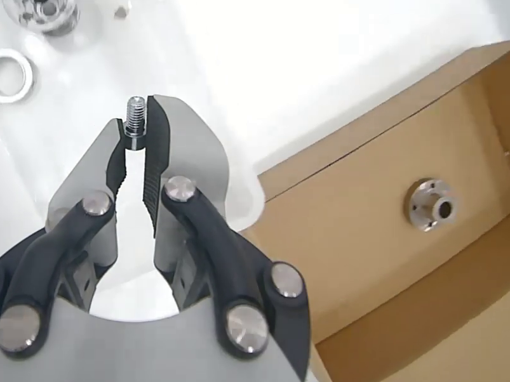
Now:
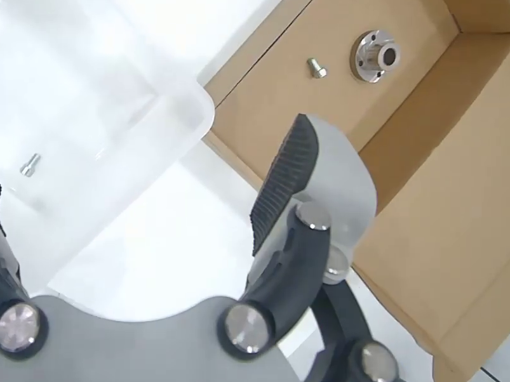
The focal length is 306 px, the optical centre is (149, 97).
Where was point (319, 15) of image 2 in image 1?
[383, 147]
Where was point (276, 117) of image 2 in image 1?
[314, 234]
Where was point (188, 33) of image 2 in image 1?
[252, 125]
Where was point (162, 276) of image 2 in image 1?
hidden
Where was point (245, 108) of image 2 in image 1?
[285, 215]
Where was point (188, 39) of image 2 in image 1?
[250, 130]
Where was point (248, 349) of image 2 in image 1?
on the gripper
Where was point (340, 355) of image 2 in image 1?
on the gripper
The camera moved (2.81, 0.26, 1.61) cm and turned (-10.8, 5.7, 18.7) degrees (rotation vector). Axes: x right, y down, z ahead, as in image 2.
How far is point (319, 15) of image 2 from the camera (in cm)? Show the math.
Match in image 1: (383, 147)
Lens distortion: too large to triangulate
Depth ≈ 30.7 cm
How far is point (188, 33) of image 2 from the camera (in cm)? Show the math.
Match in image 1: (252, 125)
Lens distortion: small
Without the rotation = (252, 125) rotated by (10.8, -5.7, -18.7) degrees = (215, 39)
Parallax in x = 215 - 188 = 27 px
Pixels from centre = 215 - 149 = 66 px
Depth = (focal length · move right - pixels from centre · move ahead) / parallax = (306 · 2.81 - 66 · 1.61) / 27 = (859.86 - 106.26) / 27 = 753.6 / 27 = 27.9 cm
